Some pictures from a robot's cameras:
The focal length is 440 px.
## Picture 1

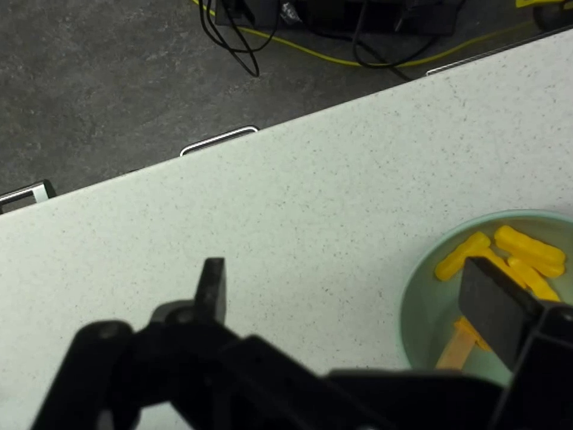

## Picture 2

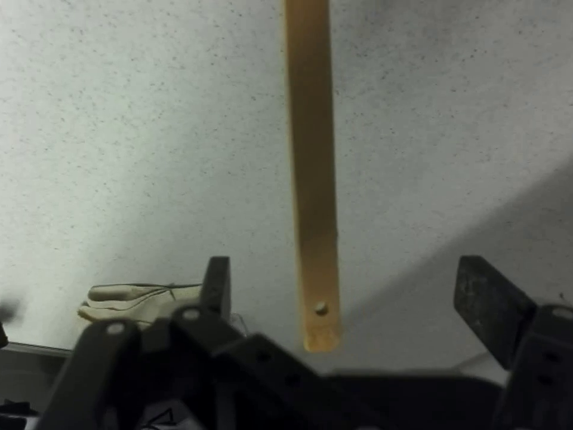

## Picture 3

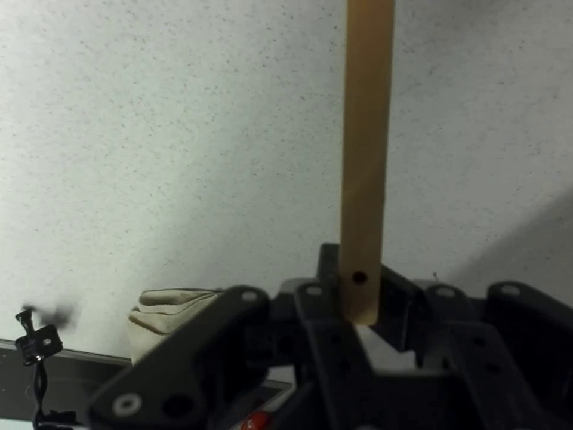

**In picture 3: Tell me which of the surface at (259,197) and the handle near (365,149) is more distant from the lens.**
The surface at (259,197) is the farther one.

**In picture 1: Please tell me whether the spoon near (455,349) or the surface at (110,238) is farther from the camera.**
Looks like the surface at (110,238).

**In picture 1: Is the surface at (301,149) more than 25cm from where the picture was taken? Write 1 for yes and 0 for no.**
1

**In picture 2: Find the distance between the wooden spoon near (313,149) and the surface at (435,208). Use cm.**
Roughly 33cm.

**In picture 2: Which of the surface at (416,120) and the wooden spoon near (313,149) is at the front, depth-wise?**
The wooden spoon near (313,149) is closer to the camera.

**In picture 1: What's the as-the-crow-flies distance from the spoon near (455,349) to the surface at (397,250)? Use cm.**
Somewhere around 10cm.

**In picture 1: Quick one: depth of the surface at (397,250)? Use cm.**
Estimated at 42cm.

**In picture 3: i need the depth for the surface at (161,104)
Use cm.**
The surface at (161,104) sits about 32cm away.

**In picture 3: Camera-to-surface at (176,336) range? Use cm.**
Its depth is about 10cm.

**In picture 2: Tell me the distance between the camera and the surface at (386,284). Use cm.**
Roughly 53cm.

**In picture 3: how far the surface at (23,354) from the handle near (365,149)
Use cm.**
About 53cm.

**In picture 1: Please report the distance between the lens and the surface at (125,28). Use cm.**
Maybe 136cm.

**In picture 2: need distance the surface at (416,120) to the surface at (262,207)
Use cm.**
About 15cm apart.

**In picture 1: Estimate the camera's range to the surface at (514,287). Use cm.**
It's about 13cm away.

